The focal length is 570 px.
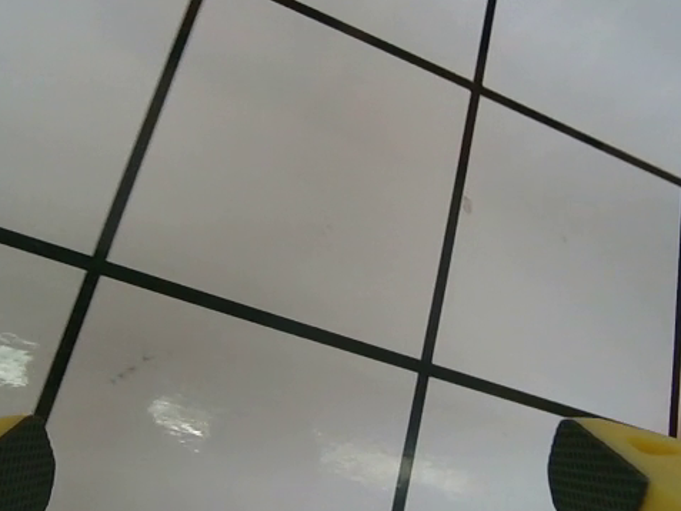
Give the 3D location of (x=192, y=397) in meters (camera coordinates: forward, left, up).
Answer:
(0.146, 0.039, -0.037)

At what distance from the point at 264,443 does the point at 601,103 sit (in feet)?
0.586

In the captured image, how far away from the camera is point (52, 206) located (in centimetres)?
14.1

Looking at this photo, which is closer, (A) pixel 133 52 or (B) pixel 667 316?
(A) pixel 133 52

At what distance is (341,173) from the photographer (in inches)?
6.90

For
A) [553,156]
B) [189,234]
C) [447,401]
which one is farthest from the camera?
[553,156]

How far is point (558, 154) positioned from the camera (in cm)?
21.1

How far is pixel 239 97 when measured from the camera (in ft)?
0.547

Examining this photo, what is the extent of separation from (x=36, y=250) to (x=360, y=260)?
0.090 m

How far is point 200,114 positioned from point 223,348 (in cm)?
6.8

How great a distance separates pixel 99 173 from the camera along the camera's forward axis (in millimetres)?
147

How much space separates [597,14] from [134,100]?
0.188 m

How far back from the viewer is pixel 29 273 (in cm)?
13.6

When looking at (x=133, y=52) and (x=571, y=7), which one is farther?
(x=571, y=7)

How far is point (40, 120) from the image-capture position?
0.143 meters

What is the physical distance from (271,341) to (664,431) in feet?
0.474

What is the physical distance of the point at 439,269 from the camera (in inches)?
7.18

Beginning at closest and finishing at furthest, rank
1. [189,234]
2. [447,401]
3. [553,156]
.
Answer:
[189,234], [447,401], [553,156]

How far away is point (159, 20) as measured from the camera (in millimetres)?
161

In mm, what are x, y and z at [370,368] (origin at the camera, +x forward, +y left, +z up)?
(167, -8, -33)

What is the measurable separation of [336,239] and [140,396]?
71 mm

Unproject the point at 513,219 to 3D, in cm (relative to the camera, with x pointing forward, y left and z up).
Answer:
(19.8, -5.9, 1.3)

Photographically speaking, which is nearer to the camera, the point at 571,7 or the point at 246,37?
the point at 246,37
